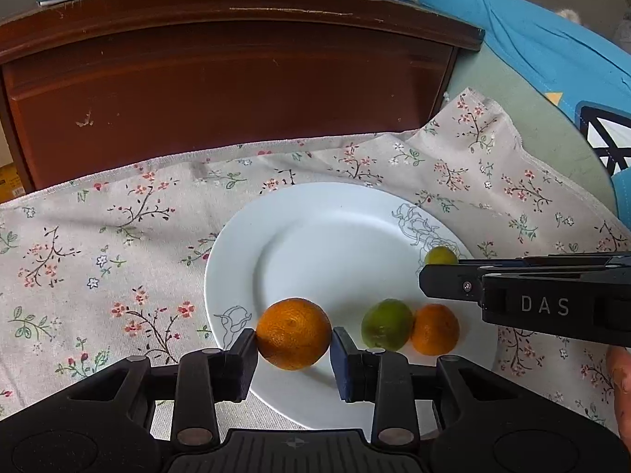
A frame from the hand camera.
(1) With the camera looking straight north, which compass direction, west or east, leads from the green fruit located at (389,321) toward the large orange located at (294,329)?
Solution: west
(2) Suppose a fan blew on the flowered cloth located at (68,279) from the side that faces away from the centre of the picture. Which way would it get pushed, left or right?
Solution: right
